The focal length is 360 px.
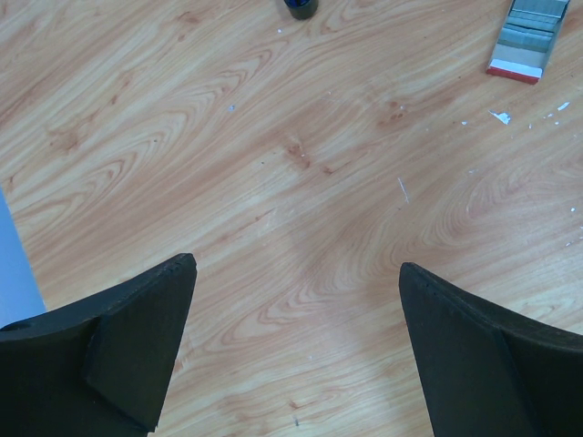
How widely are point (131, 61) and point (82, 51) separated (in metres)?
0.067

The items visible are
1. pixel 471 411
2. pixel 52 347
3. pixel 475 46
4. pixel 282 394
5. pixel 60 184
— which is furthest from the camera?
pixel 60 184

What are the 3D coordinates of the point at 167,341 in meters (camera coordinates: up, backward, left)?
(-0.041, -0.120, 0.044)

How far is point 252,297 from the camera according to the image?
324 millimetres

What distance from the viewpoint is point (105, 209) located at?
36.8 centimetres

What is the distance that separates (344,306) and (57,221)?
32.0 centimetres

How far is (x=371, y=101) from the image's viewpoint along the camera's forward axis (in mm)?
303

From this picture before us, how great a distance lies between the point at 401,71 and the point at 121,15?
0.976ft

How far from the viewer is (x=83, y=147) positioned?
1.241 ft

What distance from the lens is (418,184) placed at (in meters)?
0.291

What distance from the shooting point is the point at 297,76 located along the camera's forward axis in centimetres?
32.0

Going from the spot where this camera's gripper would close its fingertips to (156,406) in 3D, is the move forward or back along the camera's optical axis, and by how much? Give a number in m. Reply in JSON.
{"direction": "back", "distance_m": 0.036}

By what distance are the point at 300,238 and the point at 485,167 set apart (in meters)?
0.161

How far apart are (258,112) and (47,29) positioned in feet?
0.917

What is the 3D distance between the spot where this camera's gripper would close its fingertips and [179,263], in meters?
0.046

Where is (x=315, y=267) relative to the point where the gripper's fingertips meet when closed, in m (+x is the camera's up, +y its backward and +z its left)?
(-0.021, -0.161, -0.017)

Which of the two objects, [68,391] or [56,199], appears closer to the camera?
[68,391]

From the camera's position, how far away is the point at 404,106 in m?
0.296

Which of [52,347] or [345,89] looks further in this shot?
[345,89]

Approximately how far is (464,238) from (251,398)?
0.231 metres

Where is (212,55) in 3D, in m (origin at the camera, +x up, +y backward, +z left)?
(0.162, -0.343, 0.082)

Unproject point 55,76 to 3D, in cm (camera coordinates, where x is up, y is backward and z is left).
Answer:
(16.3, -39.2, 27.0)

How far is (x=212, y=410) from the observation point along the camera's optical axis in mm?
330

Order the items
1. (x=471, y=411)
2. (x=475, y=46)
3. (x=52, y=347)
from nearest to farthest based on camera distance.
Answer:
(x=52, y=347), (x=471, y=411), (x=475, y=46)

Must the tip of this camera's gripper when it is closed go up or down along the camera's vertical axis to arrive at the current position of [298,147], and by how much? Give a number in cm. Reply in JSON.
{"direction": "up", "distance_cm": 8.4}

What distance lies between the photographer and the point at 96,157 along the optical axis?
0.373m

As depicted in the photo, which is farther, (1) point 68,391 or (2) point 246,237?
(2) point 246,237
